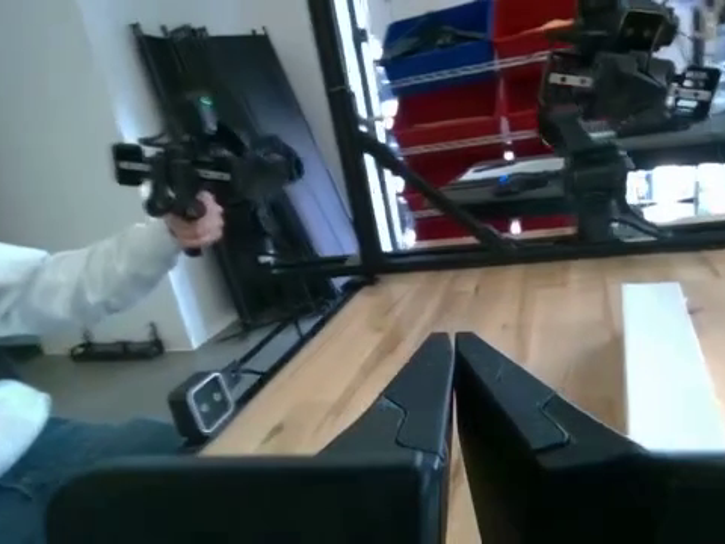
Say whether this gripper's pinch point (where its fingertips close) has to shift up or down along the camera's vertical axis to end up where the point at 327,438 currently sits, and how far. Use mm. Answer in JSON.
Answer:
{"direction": "down", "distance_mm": 121}

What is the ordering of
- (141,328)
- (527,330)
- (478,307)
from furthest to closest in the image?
1. (141,328)
2. (478,307)
3. (527,330)

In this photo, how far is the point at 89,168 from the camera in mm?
2537

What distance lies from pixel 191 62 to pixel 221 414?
8.096 feet

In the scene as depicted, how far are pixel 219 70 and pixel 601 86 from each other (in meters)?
2.387

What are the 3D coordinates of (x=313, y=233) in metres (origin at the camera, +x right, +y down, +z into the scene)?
(-0.268, -0.218, 2.810)

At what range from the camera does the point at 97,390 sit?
8.403 ft

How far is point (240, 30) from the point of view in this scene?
107.05 inches

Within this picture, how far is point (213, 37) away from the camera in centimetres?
251.8

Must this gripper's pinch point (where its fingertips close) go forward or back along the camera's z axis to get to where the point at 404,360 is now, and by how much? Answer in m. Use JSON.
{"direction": "forward", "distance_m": 0.409}

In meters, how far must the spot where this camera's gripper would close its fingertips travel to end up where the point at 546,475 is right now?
0.054

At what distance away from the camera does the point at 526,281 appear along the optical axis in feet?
2.121

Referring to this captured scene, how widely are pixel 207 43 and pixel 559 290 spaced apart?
8.006 feet

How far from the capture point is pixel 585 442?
58 millimetres

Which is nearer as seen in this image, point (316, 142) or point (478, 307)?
point (478, 307)

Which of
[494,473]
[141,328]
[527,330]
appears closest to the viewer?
[494,473]

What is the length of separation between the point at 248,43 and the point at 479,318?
2.574 metres

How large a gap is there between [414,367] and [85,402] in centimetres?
277.9

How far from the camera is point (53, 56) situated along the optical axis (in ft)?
7.804

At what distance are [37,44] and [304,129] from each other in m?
1.286

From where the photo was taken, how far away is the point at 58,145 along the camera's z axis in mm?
2527

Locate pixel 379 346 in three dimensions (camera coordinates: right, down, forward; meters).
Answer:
(0.021, 0.085, 0.557)

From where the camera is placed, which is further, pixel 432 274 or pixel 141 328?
pixel 141 328

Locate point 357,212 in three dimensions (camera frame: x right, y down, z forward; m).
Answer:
(-0.006, -0.097, 0.802)

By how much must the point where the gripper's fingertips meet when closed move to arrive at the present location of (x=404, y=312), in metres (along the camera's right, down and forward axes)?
(0.034, 0.033, 0.531)

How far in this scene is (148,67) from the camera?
2531 mm
